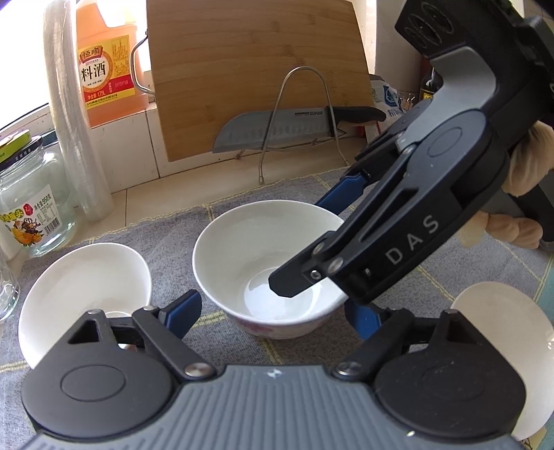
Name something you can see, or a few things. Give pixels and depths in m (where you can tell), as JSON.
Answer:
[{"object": "knife", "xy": [277, 128], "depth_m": 0.321}, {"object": "plain white bowl", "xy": [83, 284], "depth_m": 0.159}, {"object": "white plate", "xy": [502, 332]}, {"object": "leaning wooden board", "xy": [249, 69], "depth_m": 0.284}, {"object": "orange bottle", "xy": [104, 66], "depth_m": 0.235}]

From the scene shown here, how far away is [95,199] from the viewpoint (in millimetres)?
274

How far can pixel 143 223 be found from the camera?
26.7 centimetres

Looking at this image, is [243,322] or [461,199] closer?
[461,199]

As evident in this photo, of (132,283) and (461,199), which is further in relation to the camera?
(132,283)

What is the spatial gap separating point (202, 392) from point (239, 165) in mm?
366

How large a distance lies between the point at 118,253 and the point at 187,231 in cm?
9.9

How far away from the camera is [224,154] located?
1.308 feet

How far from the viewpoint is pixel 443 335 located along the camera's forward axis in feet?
0.22

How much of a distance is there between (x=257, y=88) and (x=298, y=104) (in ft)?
0.20

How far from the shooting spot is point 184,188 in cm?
33.5

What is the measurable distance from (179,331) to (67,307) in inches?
4.73

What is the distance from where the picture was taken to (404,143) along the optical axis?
0.12 meters

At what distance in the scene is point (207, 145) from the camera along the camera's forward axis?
0.29 meters

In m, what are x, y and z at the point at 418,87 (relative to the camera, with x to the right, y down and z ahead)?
(0.355, -0.356, 0.490)

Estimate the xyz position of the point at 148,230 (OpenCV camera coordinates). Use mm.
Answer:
(-137, -2, 257)

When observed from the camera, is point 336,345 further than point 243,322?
Yes

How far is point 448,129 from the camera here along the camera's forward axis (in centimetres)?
8.0
